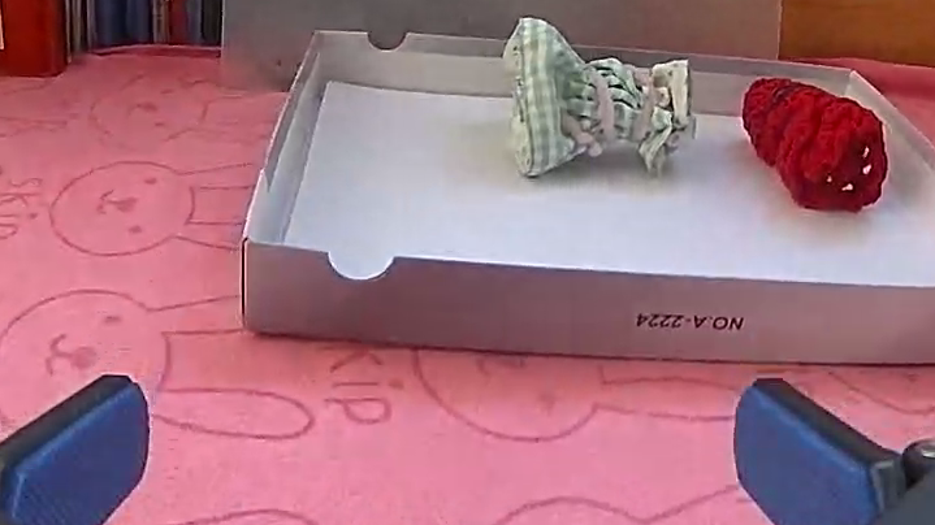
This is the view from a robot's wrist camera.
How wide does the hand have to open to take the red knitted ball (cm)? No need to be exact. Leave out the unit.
5
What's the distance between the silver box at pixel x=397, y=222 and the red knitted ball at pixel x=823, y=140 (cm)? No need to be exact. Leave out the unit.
20
